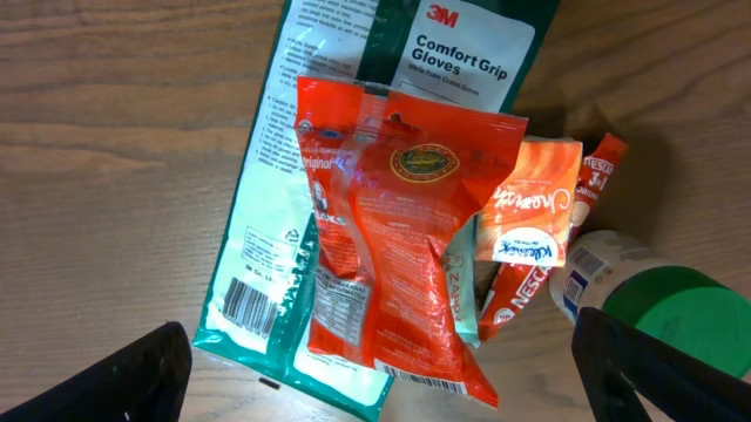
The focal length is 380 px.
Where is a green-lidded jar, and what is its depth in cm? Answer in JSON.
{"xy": [616, 277], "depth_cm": 20.1}
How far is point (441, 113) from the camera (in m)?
0.173
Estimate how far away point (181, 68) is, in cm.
22.4
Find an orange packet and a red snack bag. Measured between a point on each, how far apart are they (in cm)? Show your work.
Orange packet: pixel (525, 216), depth ~ 21.6 cm
Red snack bag: pixel (405, 176), depth ~ 15.7 cm
Difference in the image plane ~ 7.5 cm
Depth difference = 21.6 - 15.7 = 5.9 cm
Straight-line distance = sqrt(difference in the image plane**2 + depth difference**2) = sqrt(7.5**2 + 5.9**2) = 9.5 cm
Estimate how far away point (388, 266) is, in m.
0.166
